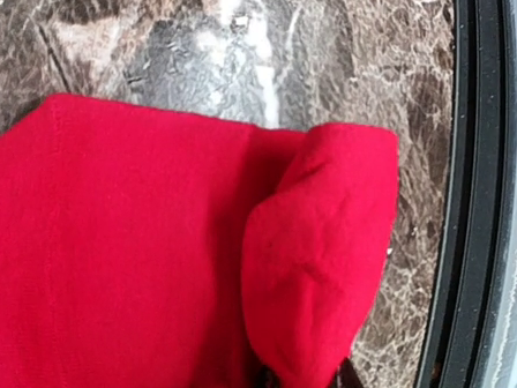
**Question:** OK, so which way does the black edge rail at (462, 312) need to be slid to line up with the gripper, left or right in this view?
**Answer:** left

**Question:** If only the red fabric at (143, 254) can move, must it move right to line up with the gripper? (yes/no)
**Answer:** Yes

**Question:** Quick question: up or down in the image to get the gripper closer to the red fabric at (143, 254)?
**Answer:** up

